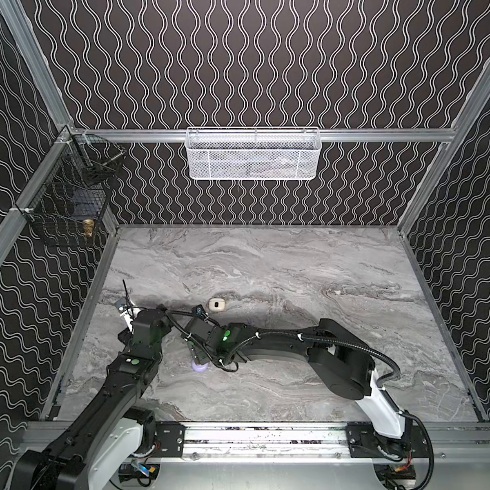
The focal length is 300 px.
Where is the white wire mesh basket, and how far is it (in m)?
(278, 157), 0.967 m
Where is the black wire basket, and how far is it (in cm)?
(67, 199), 95.2 cm
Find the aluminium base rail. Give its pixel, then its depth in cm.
(201, 442), 77.3 cm
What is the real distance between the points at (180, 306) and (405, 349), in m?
0.711
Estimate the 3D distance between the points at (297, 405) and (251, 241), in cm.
59.9
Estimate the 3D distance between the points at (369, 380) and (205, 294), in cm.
60.6
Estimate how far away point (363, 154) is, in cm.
102.9
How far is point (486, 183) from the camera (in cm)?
83.7
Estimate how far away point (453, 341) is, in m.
0.981
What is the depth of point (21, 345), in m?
0.760
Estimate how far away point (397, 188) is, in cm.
113.1
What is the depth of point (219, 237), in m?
1.199
